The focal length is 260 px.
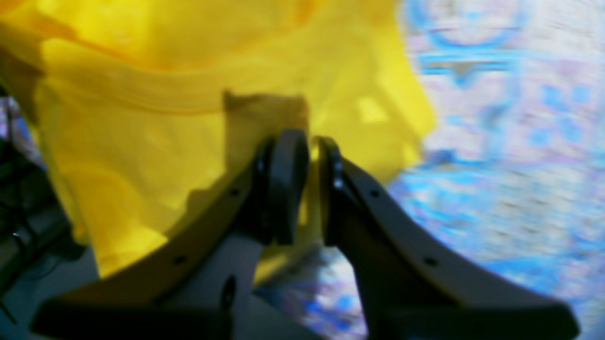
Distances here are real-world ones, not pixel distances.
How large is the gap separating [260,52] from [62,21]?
99 millimetres

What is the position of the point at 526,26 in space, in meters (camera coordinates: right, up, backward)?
(0.151, 0.098, -0.172)

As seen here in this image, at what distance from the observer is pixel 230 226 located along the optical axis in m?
0.072

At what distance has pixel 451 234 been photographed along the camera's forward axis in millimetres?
226

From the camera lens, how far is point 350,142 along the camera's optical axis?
0.163 metres

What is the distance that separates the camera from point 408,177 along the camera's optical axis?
20.1 cm

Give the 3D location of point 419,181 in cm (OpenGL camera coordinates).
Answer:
(9.1, -0.8, -20.3)

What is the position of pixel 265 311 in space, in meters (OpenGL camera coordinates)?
(-0.034, -0.130, -0.238)

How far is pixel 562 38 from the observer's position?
7.00 inches

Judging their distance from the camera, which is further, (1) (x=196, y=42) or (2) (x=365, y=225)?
(1) (x=196, y=42)

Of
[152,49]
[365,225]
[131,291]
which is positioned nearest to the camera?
[131,291]

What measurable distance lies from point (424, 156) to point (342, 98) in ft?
0.282

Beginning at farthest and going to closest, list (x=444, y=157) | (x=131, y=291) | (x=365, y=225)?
(x=444, y=157), (x=365, y=225), (x=131, y=291)

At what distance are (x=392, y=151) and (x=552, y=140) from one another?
14.5 centimetres

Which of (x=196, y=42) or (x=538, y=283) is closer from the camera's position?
(x=196, y=42)

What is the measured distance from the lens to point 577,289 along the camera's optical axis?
268mm

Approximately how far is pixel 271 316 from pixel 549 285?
11.18 inches

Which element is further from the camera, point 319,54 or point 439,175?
point 439,175

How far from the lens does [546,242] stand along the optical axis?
0.240 metres

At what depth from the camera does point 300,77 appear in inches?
5.75

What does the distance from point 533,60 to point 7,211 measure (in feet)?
1.243

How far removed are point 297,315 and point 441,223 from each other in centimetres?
15.5

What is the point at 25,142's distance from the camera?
16.5 cm
